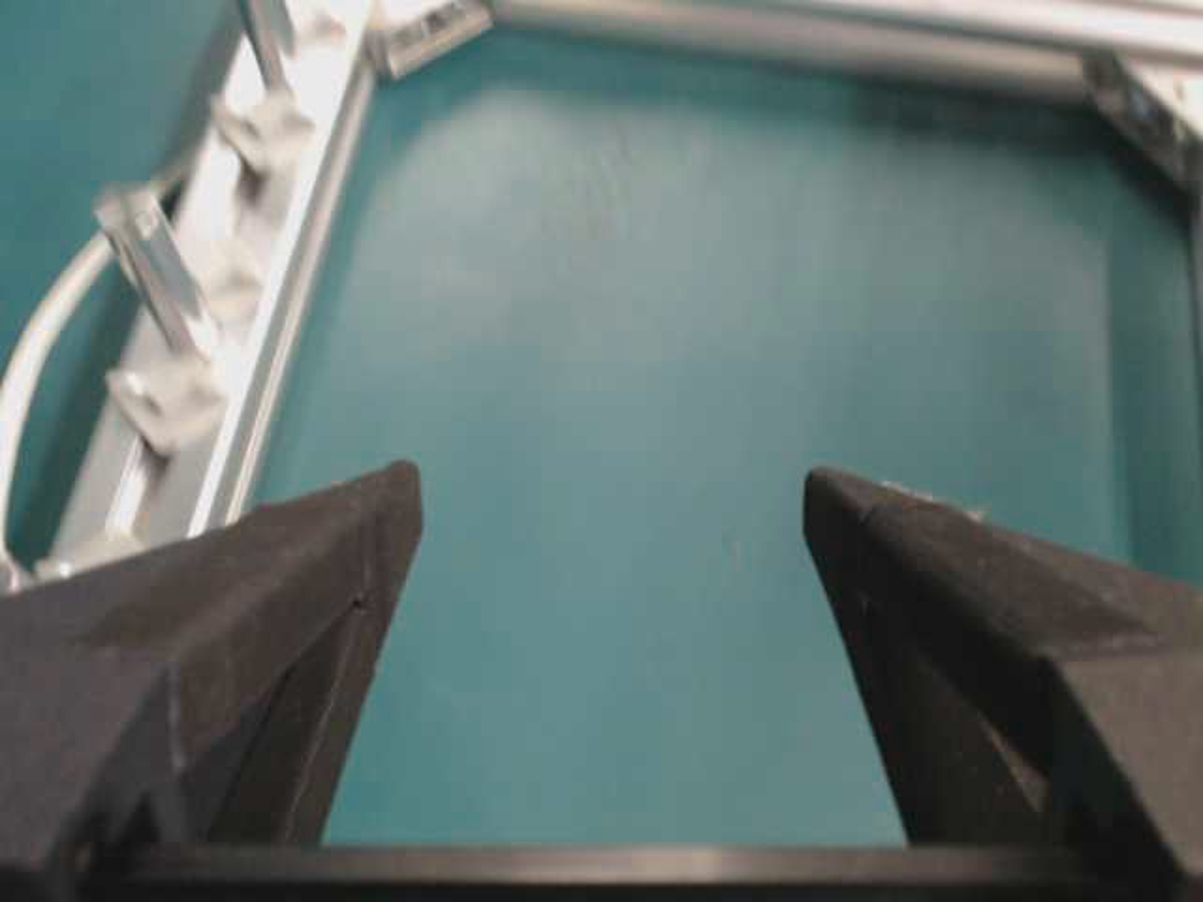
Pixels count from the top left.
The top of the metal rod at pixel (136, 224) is 3 in above the work surface.
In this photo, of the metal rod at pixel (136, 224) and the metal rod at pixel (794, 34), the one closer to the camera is the metal rod at pixel (136, 224).
